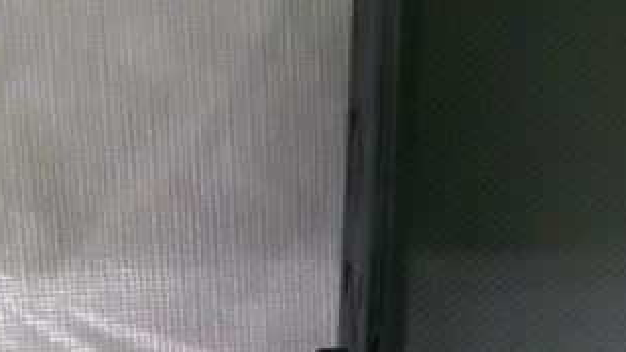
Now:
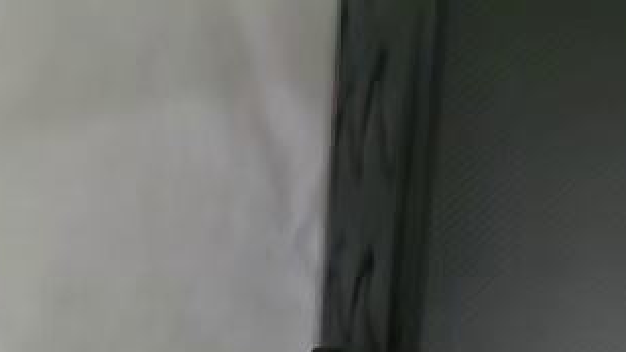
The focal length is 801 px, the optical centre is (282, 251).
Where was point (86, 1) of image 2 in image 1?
out of view
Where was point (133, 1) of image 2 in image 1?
out of view
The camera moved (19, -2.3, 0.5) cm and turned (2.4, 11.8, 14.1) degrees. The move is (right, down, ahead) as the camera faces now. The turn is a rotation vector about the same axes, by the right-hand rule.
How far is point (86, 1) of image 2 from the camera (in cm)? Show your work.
Same point in image 1: out of view, so can't triangulate
Estimated depth: about 17.1 cm
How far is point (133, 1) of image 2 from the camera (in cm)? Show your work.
Same point in image 1: out of view, so can't triangulate
Estimated depth: about 17.4 cm
